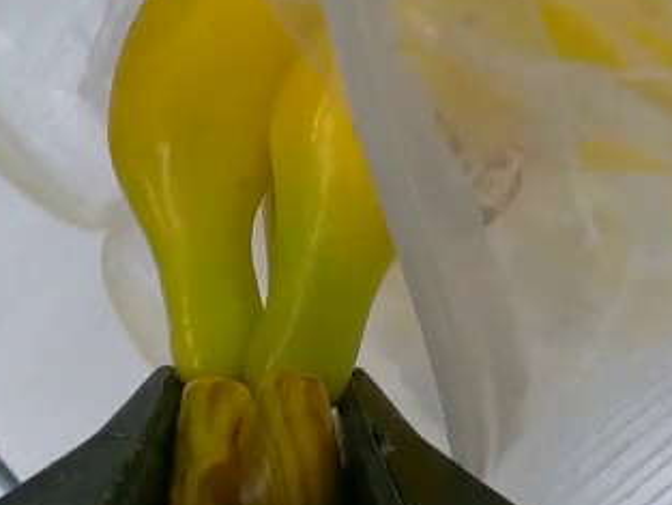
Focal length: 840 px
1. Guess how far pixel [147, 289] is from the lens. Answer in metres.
roughly 0.268 m
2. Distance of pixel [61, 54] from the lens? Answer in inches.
roughly 10.8 in
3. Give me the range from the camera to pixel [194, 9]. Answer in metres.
roughly 0.128 m
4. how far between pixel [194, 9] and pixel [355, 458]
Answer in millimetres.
roughly 71 mm
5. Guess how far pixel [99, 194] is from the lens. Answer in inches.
roughly 10.7 in
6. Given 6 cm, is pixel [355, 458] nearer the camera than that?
no
